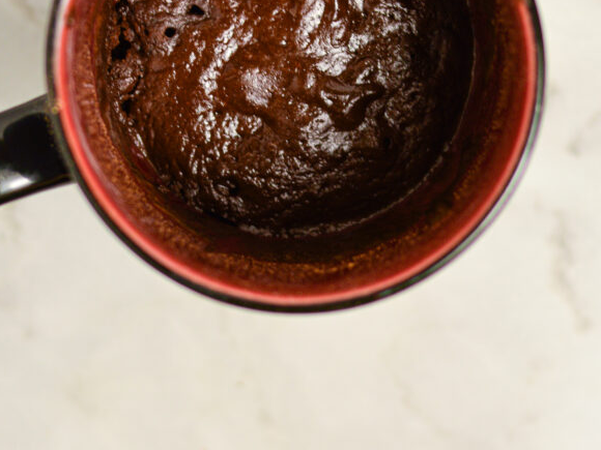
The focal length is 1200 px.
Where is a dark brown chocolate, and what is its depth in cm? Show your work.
Pixel: (285, 57)
Edge pixels: (101, 72), (469, 43)
Size in the image = √((469 − 101)² + (72 − 43)²) = 369 px
Physical size ≈ 7.2 cm
Depth = focal length × physical size ÷ size in the image = 1200 × 7.2 ÷ 369 = 23.4 cm
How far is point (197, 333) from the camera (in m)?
0.261
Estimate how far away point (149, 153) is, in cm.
22.8
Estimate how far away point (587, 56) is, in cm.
26.1
